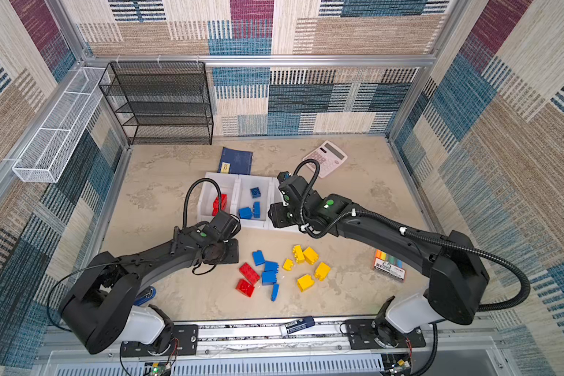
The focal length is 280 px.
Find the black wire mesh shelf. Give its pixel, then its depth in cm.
(155, 102), 111.8 cm
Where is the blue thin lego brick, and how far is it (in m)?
(276, 287), 0.818 m
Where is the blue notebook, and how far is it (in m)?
(234, 161), 1.132 m
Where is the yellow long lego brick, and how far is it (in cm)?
(299, 255), 86.8 cm
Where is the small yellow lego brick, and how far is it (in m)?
(288, 264), 0.865 m
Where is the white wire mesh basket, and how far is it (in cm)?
(86, 92), 90.8 cm
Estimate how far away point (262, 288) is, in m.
0.831
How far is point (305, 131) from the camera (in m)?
1.257
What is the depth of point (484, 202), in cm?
78.6
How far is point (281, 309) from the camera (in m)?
0.798
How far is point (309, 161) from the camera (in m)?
0.723
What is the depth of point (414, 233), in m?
0.488
